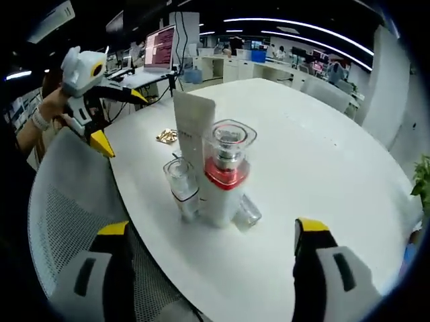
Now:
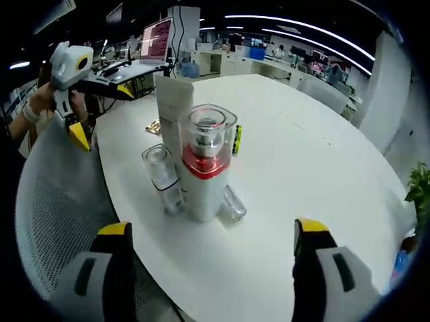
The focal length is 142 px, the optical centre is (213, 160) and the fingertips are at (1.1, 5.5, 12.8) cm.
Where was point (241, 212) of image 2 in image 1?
[256, 217]
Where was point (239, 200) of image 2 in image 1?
[254, 206]
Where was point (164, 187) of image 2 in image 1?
[185, 198]
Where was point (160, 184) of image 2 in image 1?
[181, 196]
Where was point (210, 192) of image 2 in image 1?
[229, 201]
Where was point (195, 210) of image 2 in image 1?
[213, 217]
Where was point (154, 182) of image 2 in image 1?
[175, 194]
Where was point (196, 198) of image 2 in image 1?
[215, 206]
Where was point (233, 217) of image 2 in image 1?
[249, 221]
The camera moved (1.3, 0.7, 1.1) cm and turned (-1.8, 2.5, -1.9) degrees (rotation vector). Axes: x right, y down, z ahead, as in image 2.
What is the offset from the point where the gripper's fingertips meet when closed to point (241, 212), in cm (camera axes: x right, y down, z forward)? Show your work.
In image 1: (256, 217)
Lens distortion: small
Corrected for the turn = (256, 217) rotated by (1.8, -2.5, 1.9) degrees = (247, 213)
Parallax in x = 247 − 241 = 6 px, too small to triangulate
Estimated depth ≈ 19.4 cm
Right of the camera ≈ 4.0 cm
Down from the camera ≈ 7.6 cm
Offset = (right, down, depth) − fingertips = (4.0, 7.6, 19.4) − (1.1, 5.5, 12.8) = (2.9, 2.1, 6.6) cm
If I closed now, would that point be between the fingertips? no
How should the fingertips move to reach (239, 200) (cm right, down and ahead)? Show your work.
In image 1: (254, 206)
Lens distortion: small
Corrected for the turn = (254, 206) rotated by (1.8, -2.5, 1.9) degrees = (246, 202)
Parallax in x = 246 − 239 = 7 px, too small to triangulate
Estimated depth ≈ 20.5 cm
Right of the camera ≈ 3.9 cm
Down from the camera ≈ 6.1 cm
Offset = (right, down, depth) − fingertips = (3.9, 6.1, 20.5) − (1.1, 5.5, 12.8) = (2.8, 0.6, 7.7) cm
If I closed now, would that point be between the fingertips? no
